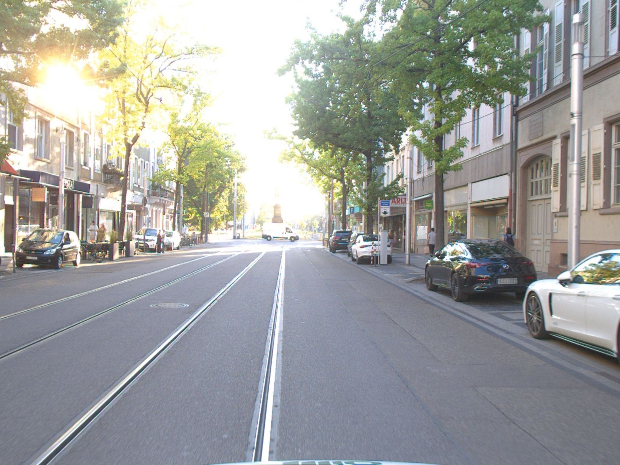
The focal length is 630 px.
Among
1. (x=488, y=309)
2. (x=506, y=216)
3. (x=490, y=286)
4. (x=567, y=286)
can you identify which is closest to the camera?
(x=567, y=286)

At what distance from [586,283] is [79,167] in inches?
1496

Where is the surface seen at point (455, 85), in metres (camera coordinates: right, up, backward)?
(4.67, 4.52, -20.16)

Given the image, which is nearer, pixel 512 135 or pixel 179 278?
pixel 179 278

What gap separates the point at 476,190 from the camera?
30676 millimetres

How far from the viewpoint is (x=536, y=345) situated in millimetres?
9157

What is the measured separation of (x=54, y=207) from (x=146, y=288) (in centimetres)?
2406

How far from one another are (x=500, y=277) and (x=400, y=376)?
813 cm

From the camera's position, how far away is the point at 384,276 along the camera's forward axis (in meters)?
23.1

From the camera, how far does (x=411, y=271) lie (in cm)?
2576

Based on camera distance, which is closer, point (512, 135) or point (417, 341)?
point (417, 341)

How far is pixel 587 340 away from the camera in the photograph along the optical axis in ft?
27.5

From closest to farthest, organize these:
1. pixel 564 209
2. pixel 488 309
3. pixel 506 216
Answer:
pixel 488 309
pixel 564 209
pixel 506 216

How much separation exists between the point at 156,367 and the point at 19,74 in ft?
52.0

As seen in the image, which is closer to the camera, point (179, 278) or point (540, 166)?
point (179, 278)

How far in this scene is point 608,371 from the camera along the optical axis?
749 centimetres

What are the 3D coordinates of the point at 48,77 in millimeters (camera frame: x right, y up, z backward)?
(-8266, 4668, -19594)

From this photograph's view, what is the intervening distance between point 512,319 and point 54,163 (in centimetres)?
3170

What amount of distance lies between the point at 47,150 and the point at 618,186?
30.1 m

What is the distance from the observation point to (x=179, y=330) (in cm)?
964

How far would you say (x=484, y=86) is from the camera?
21219 mm

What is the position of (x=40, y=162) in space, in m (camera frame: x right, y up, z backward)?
(-15.00, 3.72, -34.51)

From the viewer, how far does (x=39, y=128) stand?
35295 millimetres
